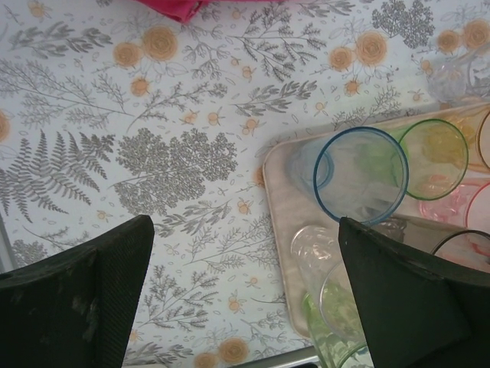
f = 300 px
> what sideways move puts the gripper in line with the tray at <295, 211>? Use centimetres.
6.6 to the right
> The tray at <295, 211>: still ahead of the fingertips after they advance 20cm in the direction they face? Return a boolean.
False
